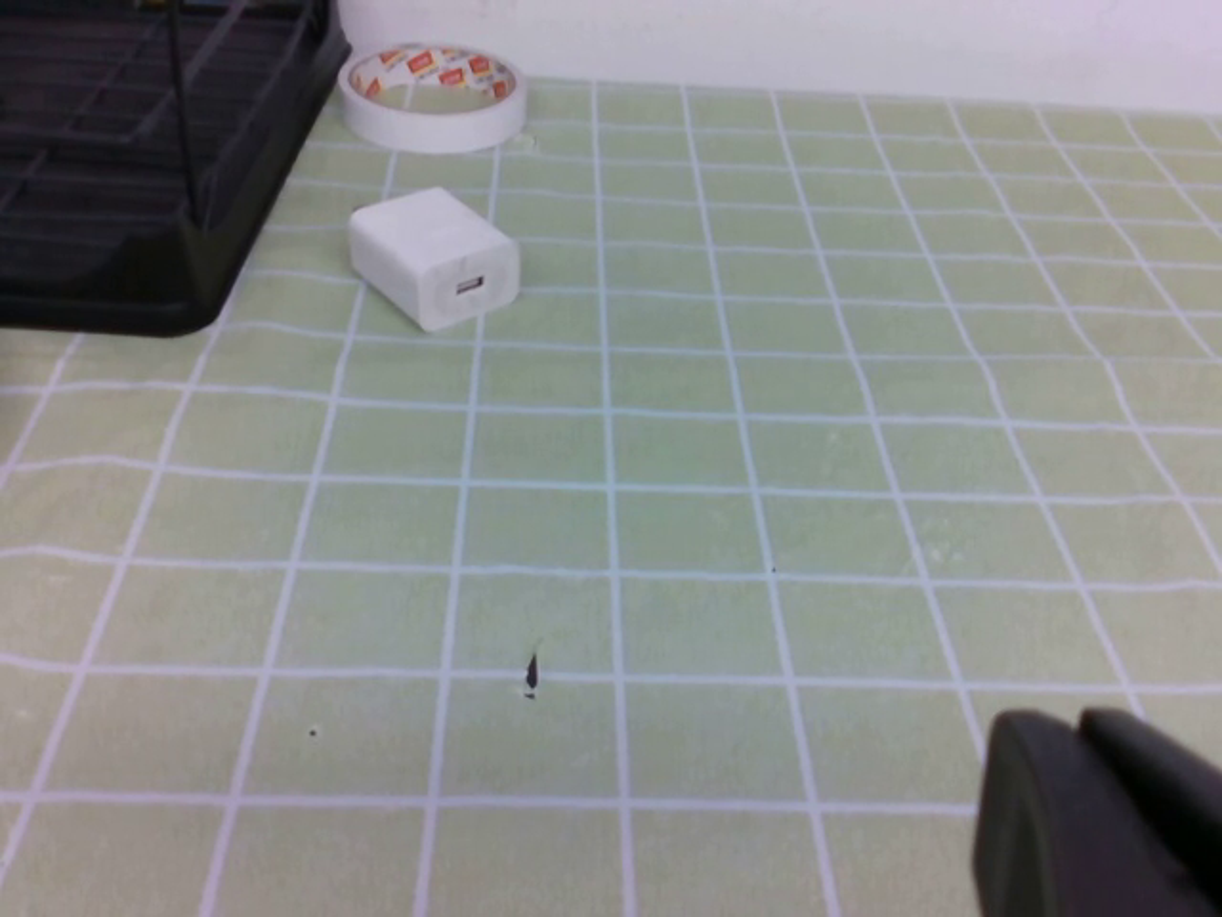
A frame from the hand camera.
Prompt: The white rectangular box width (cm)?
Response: 6.2

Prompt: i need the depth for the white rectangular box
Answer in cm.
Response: 44.2

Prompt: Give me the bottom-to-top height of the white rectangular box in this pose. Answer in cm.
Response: 2.9

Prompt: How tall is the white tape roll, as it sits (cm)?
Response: 1.6

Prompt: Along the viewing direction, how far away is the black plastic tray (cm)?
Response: 43.8

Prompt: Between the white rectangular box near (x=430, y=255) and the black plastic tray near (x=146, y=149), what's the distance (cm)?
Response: 11.2

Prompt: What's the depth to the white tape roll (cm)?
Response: 61.4

